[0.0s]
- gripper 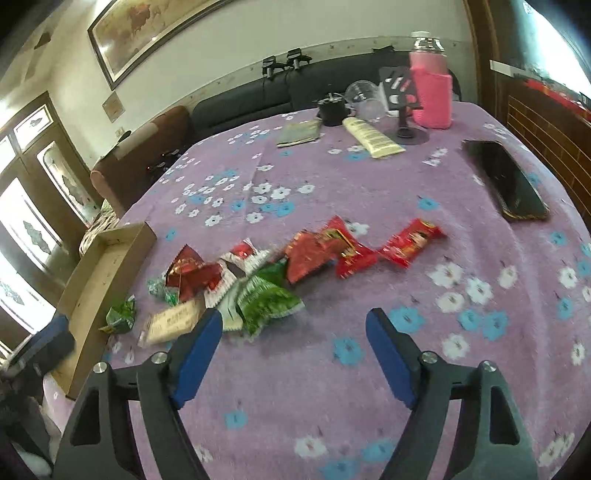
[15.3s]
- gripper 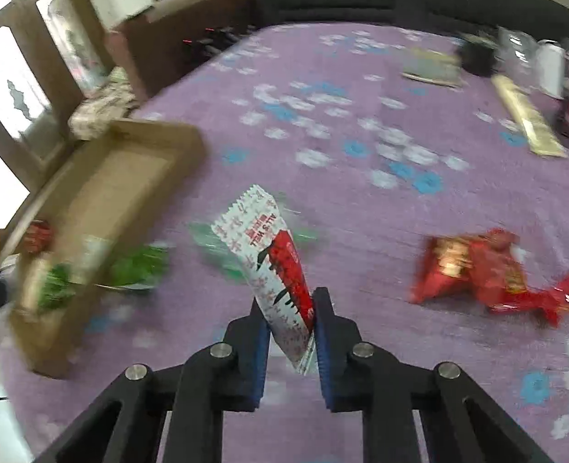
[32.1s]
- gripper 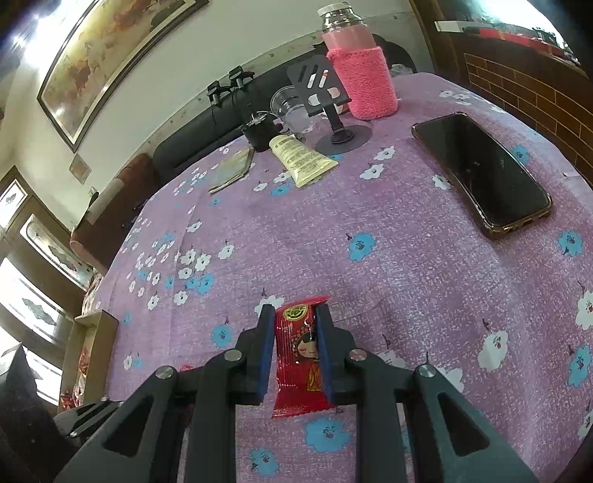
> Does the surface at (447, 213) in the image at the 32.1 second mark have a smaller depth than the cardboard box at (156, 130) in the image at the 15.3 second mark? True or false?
true
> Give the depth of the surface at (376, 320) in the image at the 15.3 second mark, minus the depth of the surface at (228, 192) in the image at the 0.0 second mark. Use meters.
-0.173 meters
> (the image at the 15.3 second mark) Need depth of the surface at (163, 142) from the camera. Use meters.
roughly 0.321 meters
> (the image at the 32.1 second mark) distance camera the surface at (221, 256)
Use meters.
roughly 0.241 meters
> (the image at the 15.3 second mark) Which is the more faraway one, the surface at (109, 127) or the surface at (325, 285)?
the surface at (109, 127)
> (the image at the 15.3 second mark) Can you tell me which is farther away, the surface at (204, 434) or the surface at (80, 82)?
the surface at (80, 82)
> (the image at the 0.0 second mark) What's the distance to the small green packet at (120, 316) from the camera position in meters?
roughly 0.197 meters
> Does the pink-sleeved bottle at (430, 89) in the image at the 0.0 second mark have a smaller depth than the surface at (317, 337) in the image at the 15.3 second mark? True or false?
false
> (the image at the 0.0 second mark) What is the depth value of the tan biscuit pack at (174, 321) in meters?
roughly 0.190 meters
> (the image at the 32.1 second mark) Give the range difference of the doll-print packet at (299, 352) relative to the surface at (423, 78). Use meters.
roughly -0.187 meters
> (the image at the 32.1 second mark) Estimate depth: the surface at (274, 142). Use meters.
roughly 0.316 meters
